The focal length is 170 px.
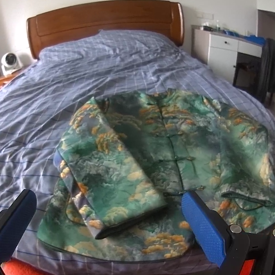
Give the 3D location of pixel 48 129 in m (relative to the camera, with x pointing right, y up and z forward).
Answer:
(-0.279, 0.026, 0.498)

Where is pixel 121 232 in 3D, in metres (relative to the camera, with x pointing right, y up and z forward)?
(-0.021, -0.155, 0.251)

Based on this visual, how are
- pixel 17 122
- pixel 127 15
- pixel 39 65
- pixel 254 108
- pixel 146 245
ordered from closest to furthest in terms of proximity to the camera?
pixel 146 245
pixel 17 122
pixel 254 108
pixel 39 65
pixel 127 15

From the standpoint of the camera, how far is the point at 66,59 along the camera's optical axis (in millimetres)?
1289

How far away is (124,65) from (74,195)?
39.51 inches

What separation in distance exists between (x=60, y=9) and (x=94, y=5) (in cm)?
36.2

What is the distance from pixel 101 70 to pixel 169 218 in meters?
0.944

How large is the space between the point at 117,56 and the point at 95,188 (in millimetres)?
1253

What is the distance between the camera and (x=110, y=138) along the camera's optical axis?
38.1 centimetres

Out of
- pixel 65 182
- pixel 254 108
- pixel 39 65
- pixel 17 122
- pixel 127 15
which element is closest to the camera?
pixel 65 182

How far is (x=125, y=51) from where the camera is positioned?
136.0 cm

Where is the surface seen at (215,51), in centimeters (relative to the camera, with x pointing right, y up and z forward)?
(88.1, 91.2, 157.2)

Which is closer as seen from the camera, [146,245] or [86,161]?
[146,245]

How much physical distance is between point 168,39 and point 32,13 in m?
1.574

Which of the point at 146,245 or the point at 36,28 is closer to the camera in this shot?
the point at 146,245

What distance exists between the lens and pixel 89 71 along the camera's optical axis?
0.988 m

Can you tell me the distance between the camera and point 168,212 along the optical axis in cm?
28.0

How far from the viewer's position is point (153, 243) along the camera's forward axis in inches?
9.41

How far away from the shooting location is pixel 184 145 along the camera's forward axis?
422 mm

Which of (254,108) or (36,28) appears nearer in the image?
(254,108)

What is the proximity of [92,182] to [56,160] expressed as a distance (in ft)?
0.337

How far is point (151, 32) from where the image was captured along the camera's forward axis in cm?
151.4

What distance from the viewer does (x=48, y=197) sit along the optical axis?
31.1cm
